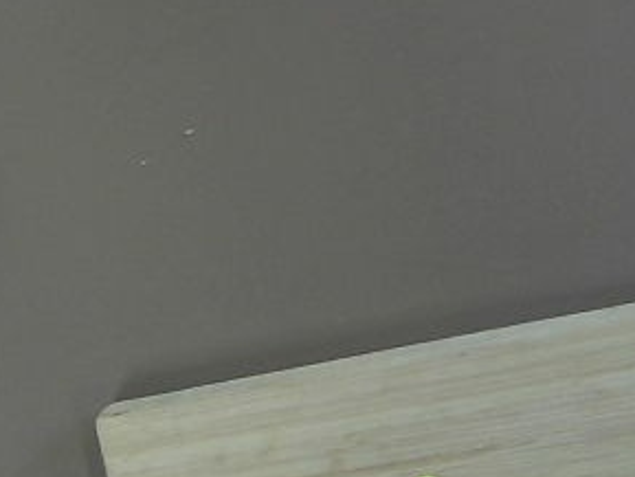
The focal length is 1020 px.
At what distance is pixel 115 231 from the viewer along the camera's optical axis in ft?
1.32

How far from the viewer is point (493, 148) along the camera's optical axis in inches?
15.02

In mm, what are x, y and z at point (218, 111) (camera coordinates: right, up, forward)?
(-38, 50, 394)

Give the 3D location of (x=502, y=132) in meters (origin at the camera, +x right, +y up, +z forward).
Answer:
(0.068, 0.039, 0.381)

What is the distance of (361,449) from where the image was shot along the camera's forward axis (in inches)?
15.01

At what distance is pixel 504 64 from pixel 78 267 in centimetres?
18.3

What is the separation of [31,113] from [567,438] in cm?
23.8

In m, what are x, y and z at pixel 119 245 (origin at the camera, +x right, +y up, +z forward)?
(-0.078, -0.003, 0.403)

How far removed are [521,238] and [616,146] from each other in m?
0.05

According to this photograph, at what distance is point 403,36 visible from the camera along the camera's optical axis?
38.3cm

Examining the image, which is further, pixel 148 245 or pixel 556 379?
pixel 148 245

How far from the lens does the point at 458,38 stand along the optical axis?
380mm

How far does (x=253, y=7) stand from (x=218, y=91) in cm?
3.5

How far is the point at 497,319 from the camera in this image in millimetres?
386

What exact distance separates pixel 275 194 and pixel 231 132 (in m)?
0.03

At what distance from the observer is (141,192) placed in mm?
401

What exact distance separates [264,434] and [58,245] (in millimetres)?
111

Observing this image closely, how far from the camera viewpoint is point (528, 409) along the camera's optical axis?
37.3 centimetres

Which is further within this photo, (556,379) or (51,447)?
(51,447)

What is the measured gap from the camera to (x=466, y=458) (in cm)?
37.7
